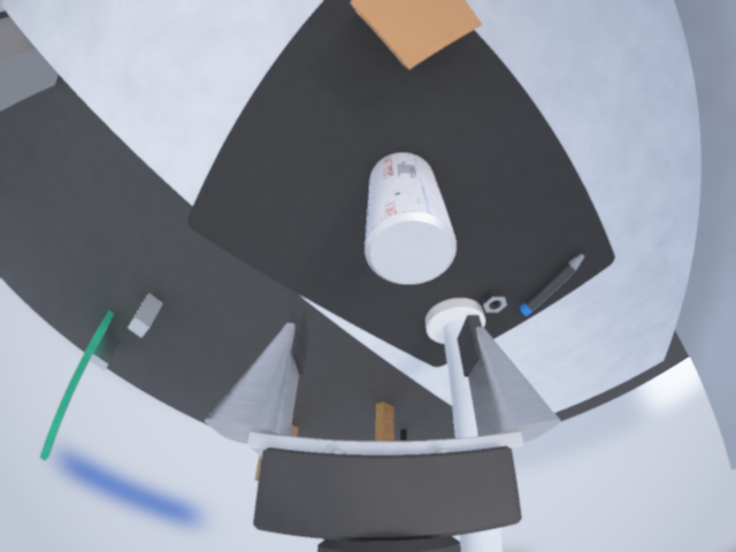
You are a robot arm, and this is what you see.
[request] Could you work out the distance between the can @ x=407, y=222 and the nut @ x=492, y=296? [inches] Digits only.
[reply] 10.0
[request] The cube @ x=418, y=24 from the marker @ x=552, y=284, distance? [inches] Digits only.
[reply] 14.3
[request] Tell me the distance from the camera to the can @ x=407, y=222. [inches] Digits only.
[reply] 7.6
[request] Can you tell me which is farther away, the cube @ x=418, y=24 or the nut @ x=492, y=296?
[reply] nut
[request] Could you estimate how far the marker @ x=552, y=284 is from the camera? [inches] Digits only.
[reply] 14.7
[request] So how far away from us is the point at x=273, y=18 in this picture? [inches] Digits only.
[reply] 7.5
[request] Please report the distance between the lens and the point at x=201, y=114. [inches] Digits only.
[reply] 9.8
